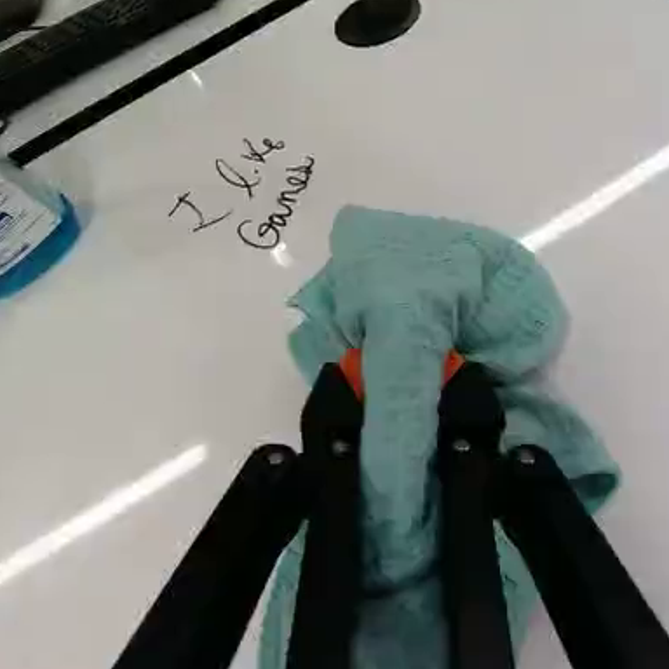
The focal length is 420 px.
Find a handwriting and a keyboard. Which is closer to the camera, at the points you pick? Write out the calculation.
Handwriting: pixel (263, 237), depth ≈ 31.6 cm
Keyboard: pixel (16, 77), depth ≈ 45.4 cm
Comparison: 31.6 < 45.4
Answer: handwriting
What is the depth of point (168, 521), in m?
0.23
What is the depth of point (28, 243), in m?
0.32
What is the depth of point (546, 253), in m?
0.26
